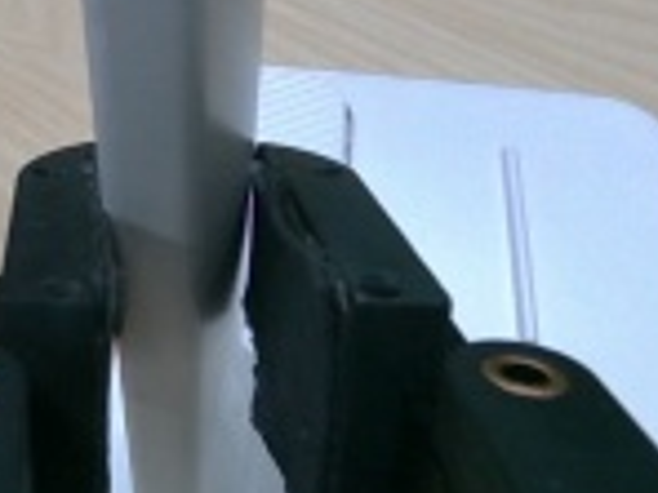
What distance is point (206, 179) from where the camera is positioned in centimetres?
8.7

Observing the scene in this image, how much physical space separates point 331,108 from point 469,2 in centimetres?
7.1

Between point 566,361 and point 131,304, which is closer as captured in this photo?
point 566,361

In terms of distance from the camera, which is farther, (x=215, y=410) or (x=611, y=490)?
(x=215, y=410)

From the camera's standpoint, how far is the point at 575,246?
0.238m

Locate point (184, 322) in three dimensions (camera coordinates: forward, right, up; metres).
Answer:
(0.099, -0.015, -0.008)

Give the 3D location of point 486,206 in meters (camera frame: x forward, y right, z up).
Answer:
(0.243, 0.035, 0.010)

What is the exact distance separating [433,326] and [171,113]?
2.7 cm

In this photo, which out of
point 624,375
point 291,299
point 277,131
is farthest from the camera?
point 277,131

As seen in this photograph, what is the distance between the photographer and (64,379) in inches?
2.91

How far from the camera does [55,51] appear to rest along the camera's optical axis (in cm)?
28.4

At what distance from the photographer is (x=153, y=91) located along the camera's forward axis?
0.259ft

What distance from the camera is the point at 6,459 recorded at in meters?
0.059

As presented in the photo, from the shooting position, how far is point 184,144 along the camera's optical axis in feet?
0.273

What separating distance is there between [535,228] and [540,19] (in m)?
0.090

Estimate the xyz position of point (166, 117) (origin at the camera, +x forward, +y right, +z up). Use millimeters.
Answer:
(81, -14, 11)

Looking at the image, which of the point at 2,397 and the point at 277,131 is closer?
the point at 2,397

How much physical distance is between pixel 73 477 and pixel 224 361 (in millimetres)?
36

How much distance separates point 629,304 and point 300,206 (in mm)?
152

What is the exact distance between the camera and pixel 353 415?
0.081m

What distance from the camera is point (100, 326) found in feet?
0.243

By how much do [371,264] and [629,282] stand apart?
0.162 m

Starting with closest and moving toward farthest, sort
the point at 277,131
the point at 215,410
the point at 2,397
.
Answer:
the point at 2,397, the point at 215,410, the point at 277,131
